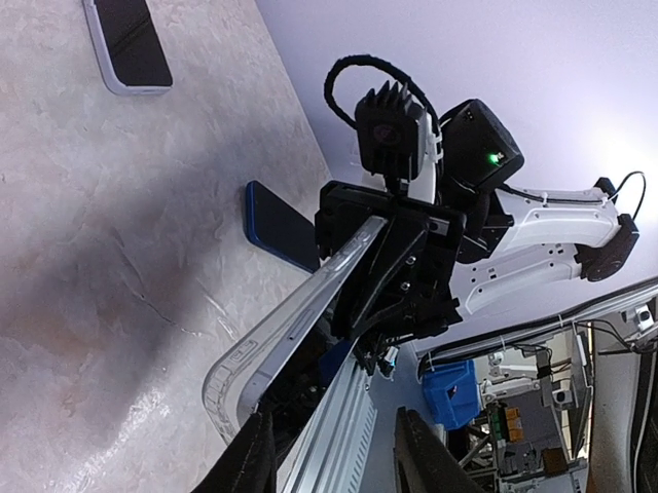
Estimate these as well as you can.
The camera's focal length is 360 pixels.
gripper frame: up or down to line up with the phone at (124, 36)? Up
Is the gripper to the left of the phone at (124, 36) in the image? Nope
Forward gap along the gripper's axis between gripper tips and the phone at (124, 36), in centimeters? Roughly 21.7 cm
